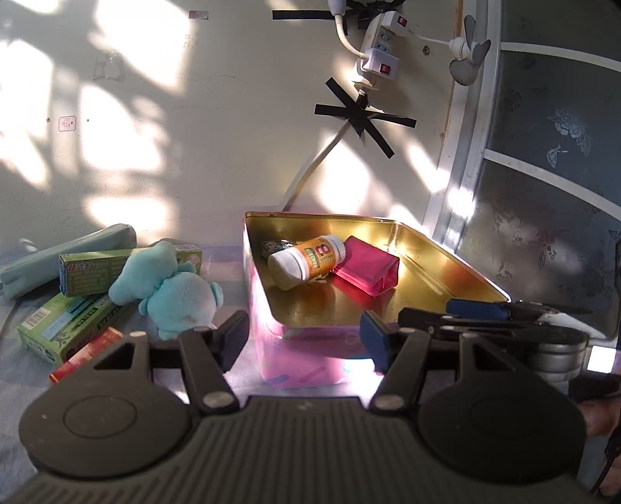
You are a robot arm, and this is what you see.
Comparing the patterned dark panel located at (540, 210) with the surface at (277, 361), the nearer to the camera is the surface at (277, 361).
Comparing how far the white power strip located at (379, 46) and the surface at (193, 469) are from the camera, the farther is the white power strip located at (379, 46).
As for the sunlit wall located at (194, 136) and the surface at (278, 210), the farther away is the surface at (278, 210).
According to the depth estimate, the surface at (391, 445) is 4.6 cm from the camera.
